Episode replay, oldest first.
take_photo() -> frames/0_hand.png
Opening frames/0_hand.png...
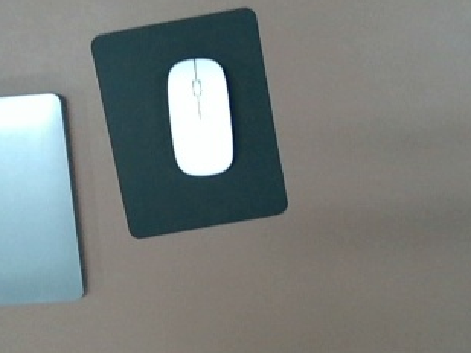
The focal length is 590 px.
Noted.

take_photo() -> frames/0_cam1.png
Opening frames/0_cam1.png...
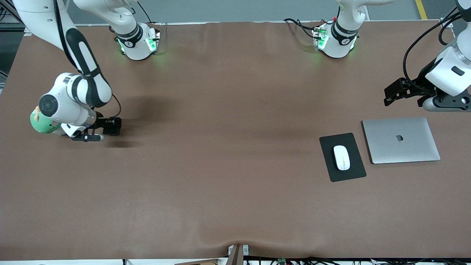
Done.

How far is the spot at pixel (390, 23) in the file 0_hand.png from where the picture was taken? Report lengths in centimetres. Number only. 58.1
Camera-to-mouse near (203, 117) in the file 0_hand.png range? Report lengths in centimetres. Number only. 56.7
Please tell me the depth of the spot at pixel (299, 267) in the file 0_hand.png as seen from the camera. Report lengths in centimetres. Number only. 61.6
